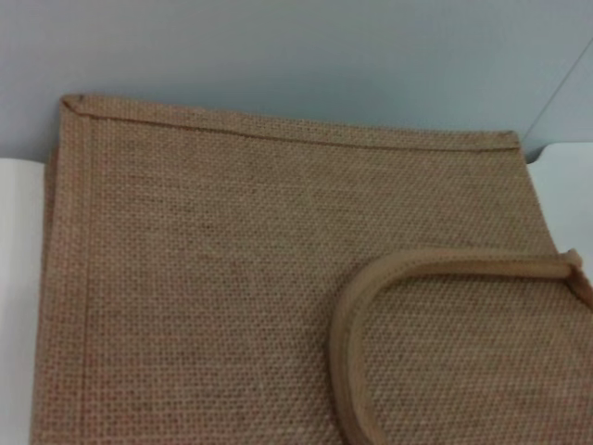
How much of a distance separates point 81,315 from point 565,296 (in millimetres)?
229

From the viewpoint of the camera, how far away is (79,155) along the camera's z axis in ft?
0.844

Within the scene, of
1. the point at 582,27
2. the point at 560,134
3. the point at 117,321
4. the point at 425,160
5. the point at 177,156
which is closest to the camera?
the point at 117,321

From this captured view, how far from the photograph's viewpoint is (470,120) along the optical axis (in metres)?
0.401

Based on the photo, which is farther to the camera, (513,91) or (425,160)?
(513,91)

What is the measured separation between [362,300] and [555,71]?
0.261m

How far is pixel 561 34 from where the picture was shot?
1.218 feet

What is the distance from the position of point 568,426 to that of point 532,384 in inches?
0.84

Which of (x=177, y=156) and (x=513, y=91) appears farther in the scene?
(x=513, y=91)

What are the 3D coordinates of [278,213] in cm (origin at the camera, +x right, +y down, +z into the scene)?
(-0.6, -0.6, 27.0)

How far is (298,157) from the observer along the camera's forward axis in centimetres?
29.6

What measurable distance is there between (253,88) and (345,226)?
9.6cm

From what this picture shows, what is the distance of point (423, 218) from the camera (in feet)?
0.962

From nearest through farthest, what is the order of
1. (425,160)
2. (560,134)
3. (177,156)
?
(177,156)
(425,160)
(560,134)

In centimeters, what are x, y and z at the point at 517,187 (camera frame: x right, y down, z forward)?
(12.8, -2.2, 32.2)

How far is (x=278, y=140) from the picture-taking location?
0.979 ft

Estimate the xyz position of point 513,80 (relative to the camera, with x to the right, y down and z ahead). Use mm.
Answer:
(152, -99, 387)

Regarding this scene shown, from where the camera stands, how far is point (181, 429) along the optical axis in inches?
7.74

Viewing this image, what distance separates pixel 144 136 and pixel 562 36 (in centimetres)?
28.0

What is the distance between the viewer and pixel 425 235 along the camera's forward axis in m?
0.287

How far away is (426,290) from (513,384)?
0.176 feet

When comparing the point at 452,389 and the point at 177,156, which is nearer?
the point at 452,389

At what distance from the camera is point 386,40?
320 millimetres
